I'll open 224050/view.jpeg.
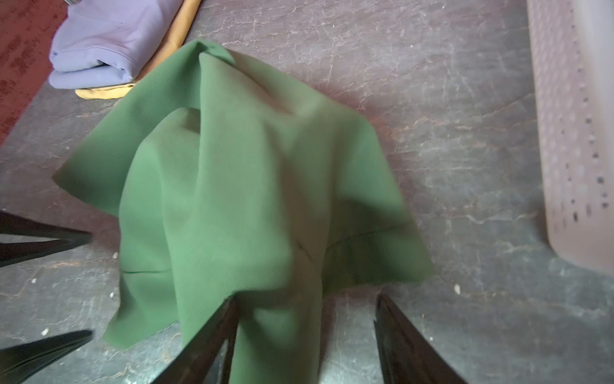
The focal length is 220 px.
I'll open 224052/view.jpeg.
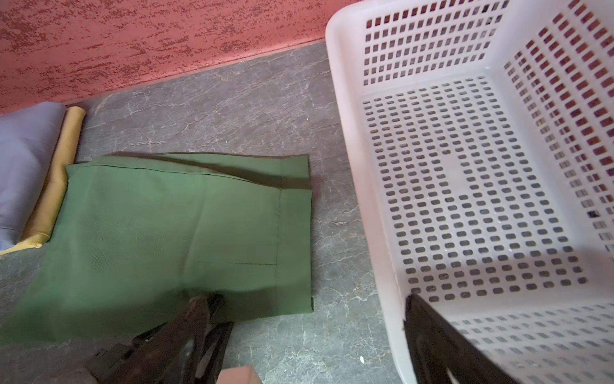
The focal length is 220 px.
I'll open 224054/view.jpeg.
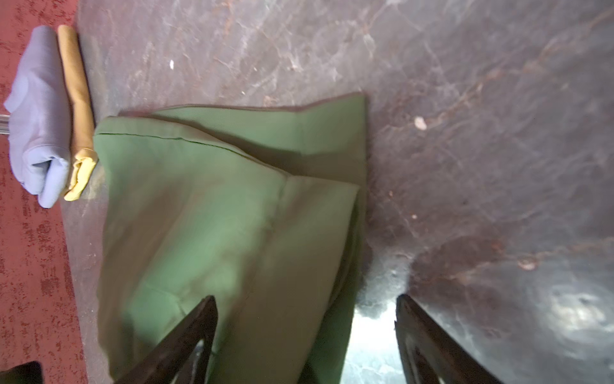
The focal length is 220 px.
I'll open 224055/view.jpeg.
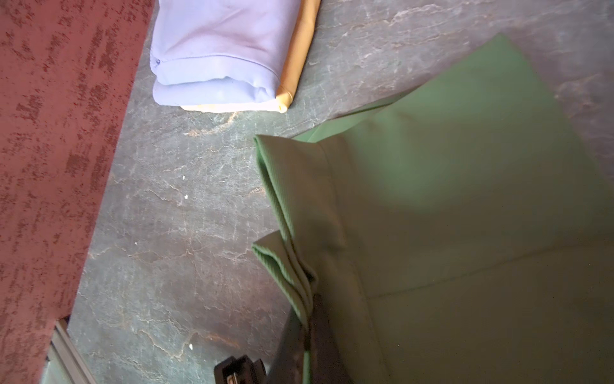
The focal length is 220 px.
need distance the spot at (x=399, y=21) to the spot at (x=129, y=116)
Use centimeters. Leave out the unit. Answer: 49.0
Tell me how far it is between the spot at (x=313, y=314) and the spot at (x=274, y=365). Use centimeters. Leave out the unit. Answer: 2.2
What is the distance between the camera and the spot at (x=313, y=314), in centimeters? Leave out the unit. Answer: 8.0
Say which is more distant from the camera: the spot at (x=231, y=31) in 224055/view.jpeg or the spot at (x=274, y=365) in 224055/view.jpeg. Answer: spot at (x=231, y=31) in 224055/view.jpeg
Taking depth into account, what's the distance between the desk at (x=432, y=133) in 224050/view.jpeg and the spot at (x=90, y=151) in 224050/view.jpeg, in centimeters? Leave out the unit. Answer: 29.2
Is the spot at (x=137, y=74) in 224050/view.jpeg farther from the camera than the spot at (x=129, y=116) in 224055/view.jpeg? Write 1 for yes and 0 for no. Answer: 0
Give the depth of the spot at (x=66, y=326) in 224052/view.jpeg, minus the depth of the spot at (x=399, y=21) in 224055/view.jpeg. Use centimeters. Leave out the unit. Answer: 6.2
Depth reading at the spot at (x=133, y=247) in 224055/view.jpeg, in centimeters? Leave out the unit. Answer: 36.1
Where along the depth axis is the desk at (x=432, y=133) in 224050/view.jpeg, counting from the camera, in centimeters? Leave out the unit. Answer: 21.1
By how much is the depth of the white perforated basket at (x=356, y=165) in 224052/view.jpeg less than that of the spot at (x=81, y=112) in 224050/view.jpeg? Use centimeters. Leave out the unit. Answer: 23.1
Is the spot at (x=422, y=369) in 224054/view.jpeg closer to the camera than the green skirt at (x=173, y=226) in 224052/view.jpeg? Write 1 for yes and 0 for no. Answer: 1
